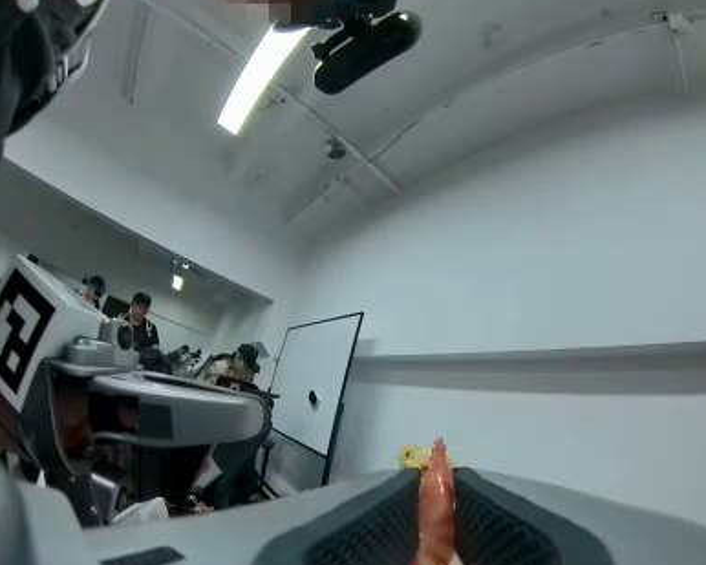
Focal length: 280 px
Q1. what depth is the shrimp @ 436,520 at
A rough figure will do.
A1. 8 cm.

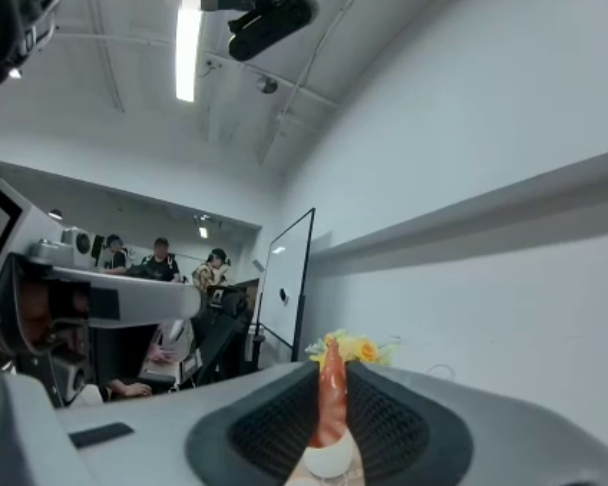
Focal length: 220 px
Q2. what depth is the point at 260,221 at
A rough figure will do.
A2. 326 cm.

